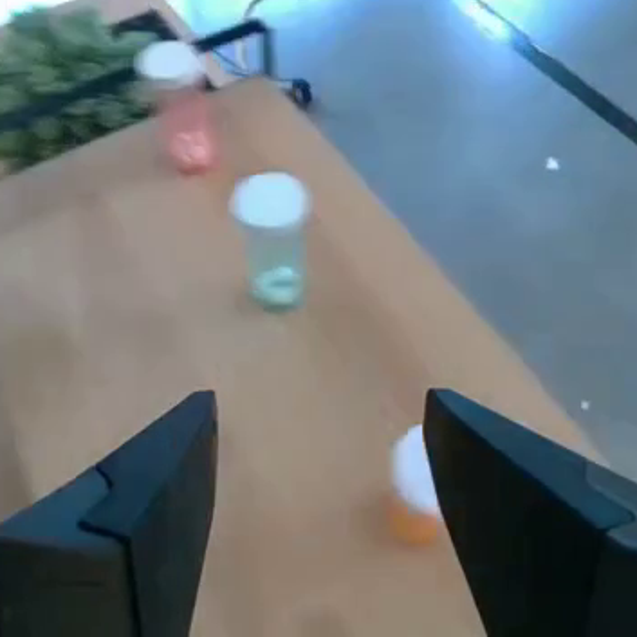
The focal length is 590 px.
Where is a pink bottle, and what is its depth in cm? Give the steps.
Location: (168, 65)
Edges: (160, 43), (206, 168)
Size in pixels = √((206 - 160)² + (168 - 43)²) = 133 px
Physical size ≈ 6.4 cm
Depth = focal length · physical size / size in pixels = 590 · 6.4 / 133 = 28.4 cm
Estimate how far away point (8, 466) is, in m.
0.382
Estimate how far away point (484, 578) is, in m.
0.084
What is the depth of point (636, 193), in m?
1.559
